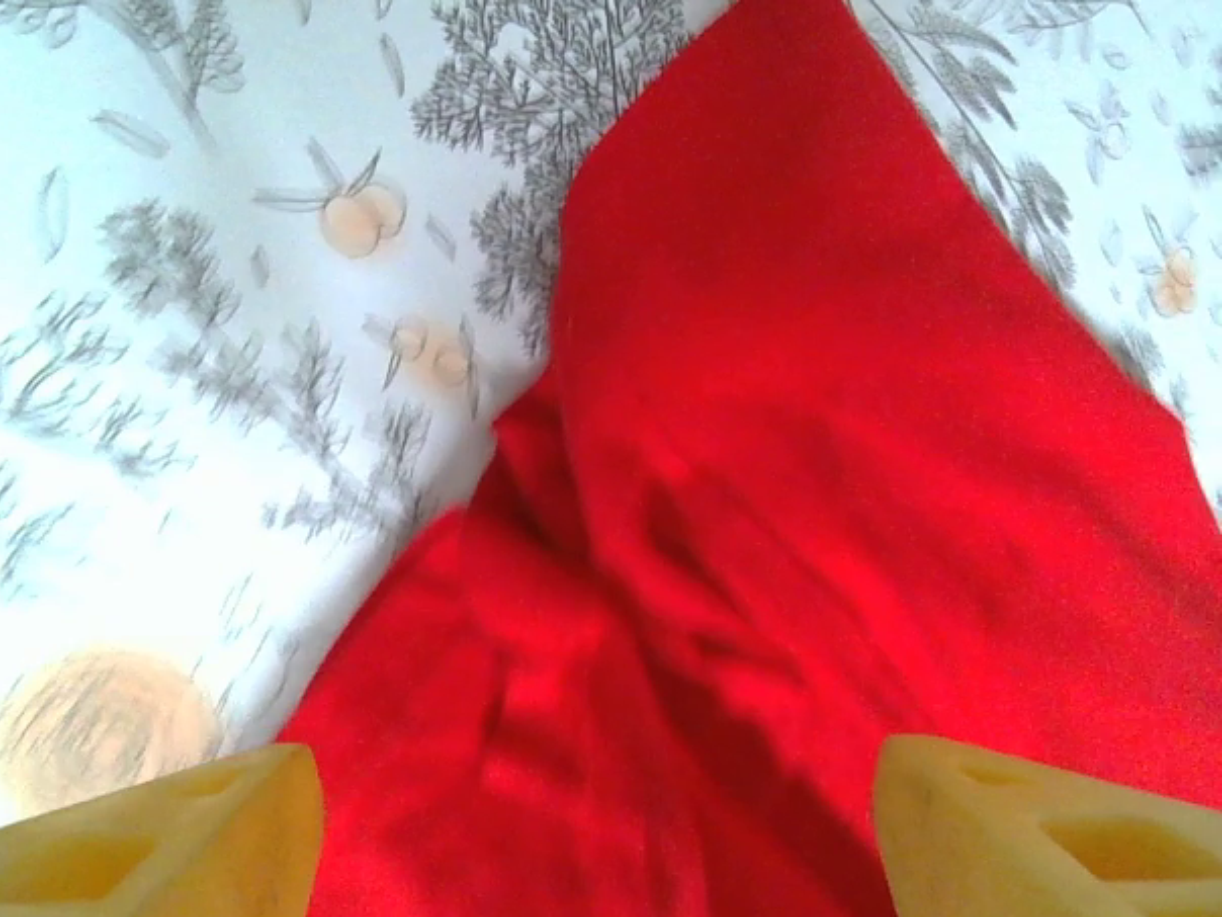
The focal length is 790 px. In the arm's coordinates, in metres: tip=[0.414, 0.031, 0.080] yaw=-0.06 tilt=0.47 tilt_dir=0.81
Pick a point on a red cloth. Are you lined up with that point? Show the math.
Red cloth: pixel (824, 494)
Spot straight below the gripper: (497, 640)
Gap right in the picture ≈ 0.072 m
Gap up in the picture ≈ 0.024 m
Picture right, in the arm's axes = (cos(yaw), sin(yaw)) = (cos(-0.06), sin(-0.06)) = (0.998, -0.060)
Picture up, in the arm's axes = (-sin(yaw), cos(yaw)) = (0.060, 0.998)
Move = gap right * picture right + gap up * picture up = 0.072 * (0.998, -0.060) + 0.024 * (0.060, 0.998) = (0.073, 0.020) m
Goal = tip + move = (0.414, 0.031) + (0.073, 0.020) = (0.487, 0.051) m
Length of the move = sqrt(0.073^2 + 0.020^2) = 0.076 m
Lined up (within 0.02 m)? 0.076 >= 0.02, so no
